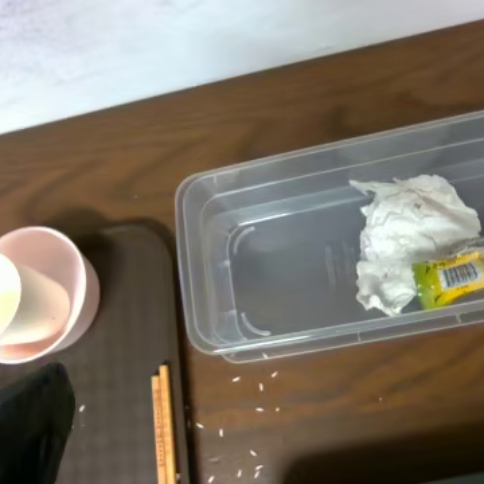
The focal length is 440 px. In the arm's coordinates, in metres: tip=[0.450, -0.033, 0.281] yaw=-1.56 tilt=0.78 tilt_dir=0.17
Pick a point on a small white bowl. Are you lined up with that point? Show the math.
Small white bowl: pixel (38, 248)
Spot straight below the gripper: (331, 394)
Error right in the picture ≈ -0.263 m
Error up in the picture ≈ 0.126 m
Picture right, in the arm's axes = (cos(yaw), sin(yaw)) = (cos(-1.56), sin(-1.56)) = (0.011, -1.000)
Picture up, in the arm's axes = (-sin(yaw), cos(yaw)) = (1.000, 0.011)
Move = error right · picture right + error up · picture up = -0.263 · (0.011, -1.000) + 0.126 · (1.000, 0.011) = (0.123, 0.264) m
Goal = tip + move = (0.450, -0.033) + (0.123, 0.264) = (0.573, 0.231) m
Distance to move = √(0.123² + 0.264²) = 0.291 m
Lined up (within 0.02 m)? 0.291 ≥ 0.02, so no
